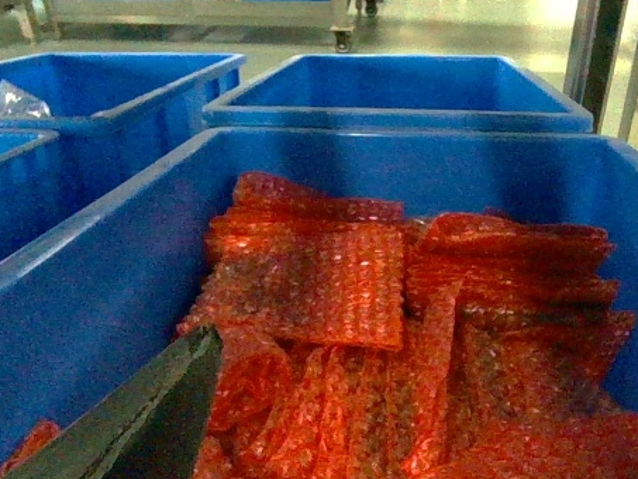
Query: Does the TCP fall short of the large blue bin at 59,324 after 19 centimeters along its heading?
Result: Nope.
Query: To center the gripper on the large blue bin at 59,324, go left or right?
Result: left
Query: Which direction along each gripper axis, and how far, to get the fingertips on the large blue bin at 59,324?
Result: 16.7 centimeters to the left, then 10.8 centimeters down, then 12.4 centimeters forward.
